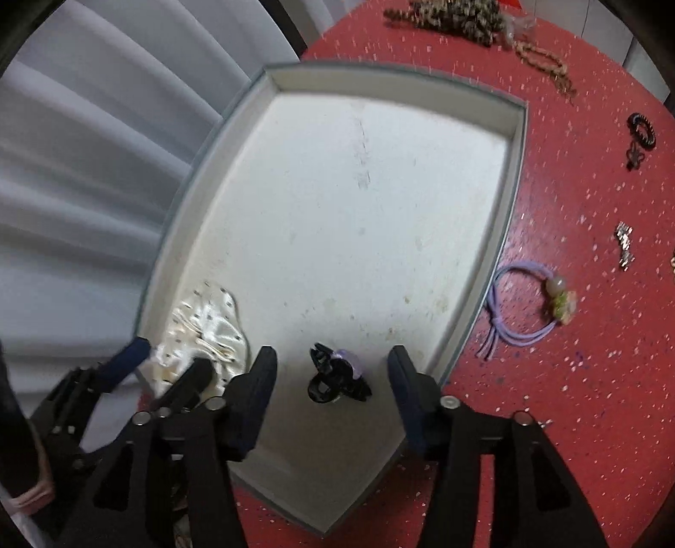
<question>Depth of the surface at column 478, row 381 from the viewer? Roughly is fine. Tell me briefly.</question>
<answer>I'd say 5 inches.</answer>
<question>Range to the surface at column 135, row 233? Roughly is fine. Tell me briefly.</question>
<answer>Maybe 12 inches.</answer>
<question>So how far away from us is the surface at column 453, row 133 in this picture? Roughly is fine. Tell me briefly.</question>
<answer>6 inches, roughly.</answer>
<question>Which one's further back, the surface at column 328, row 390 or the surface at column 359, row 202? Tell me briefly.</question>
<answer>My answer is the surface at column 359, row 202.</answer>
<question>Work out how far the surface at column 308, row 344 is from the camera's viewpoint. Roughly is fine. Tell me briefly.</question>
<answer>About 6 inches.</answer>
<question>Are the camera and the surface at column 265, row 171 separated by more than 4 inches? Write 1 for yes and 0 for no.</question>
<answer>1</answer>
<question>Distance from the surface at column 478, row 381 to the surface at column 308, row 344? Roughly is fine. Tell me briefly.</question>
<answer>I get 4 inches.</answer>
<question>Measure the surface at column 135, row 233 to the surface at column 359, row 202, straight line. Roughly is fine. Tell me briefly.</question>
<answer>The distance is about 13 inches.</answer>
